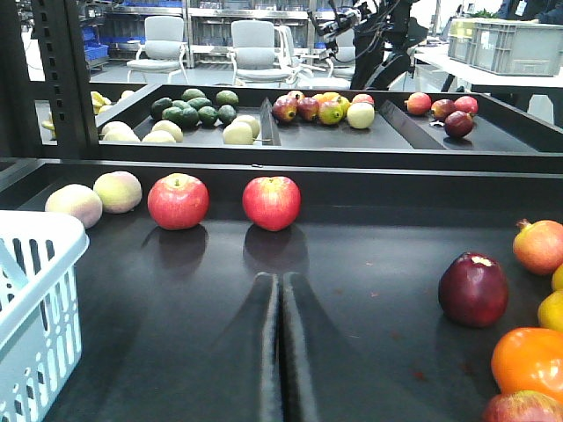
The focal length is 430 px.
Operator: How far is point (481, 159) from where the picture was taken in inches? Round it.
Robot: 36
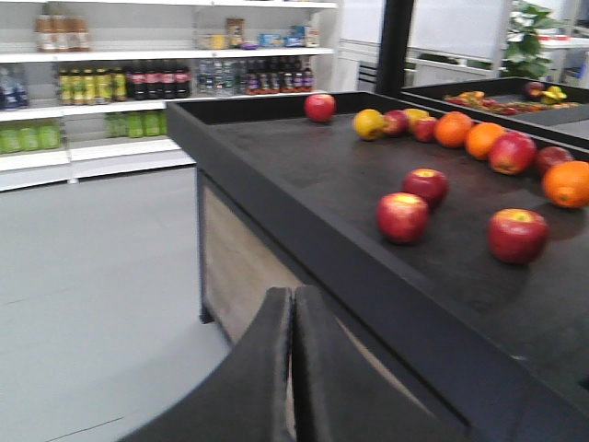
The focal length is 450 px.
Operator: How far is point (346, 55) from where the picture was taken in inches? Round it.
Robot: 118
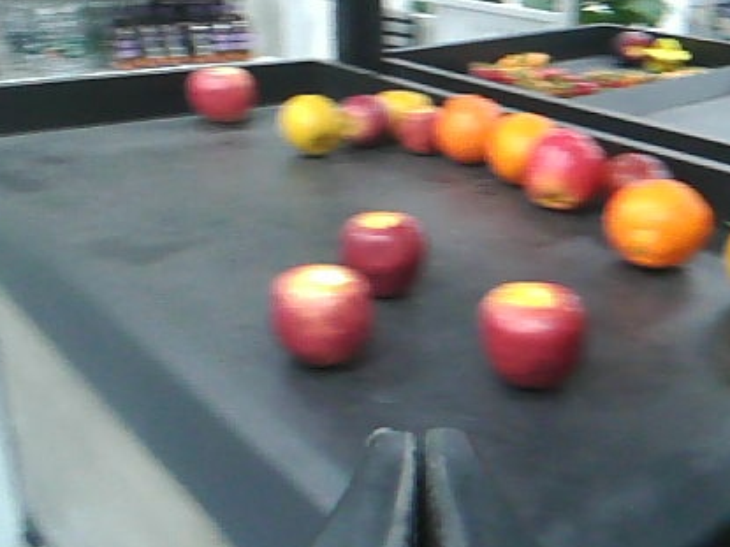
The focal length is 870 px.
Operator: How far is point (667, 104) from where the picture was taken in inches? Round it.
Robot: 62
